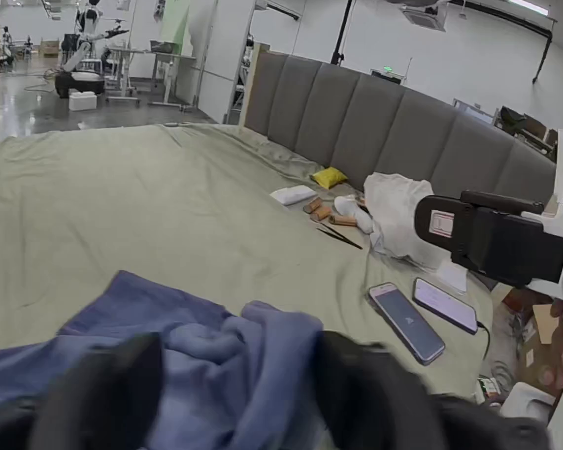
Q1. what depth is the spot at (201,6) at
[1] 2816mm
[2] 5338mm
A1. 1

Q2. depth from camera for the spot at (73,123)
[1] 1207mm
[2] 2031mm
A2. 2

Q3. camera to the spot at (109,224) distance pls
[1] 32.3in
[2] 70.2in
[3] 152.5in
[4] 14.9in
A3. 4

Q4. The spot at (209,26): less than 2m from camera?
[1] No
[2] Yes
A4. 1

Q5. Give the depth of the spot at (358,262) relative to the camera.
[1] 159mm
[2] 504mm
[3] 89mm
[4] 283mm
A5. 2

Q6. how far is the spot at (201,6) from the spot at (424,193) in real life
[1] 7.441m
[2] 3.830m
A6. 2

